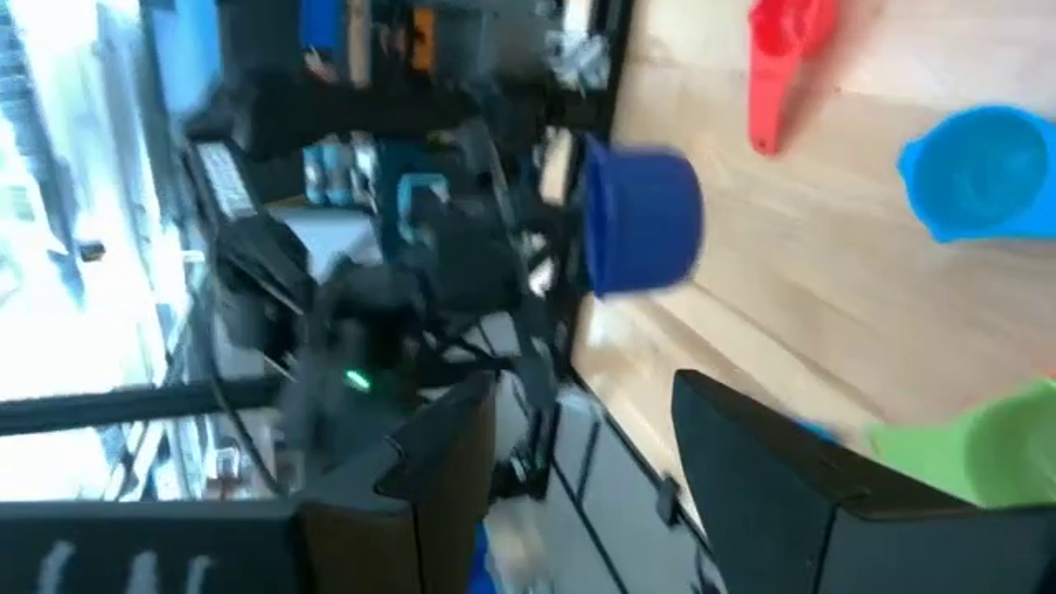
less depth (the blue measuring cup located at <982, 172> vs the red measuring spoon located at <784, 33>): the blue measuring cup
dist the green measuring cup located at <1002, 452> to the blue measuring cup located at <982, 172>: 14.8 centimeters
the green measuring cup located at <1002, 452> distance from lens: 26.3 centimeters
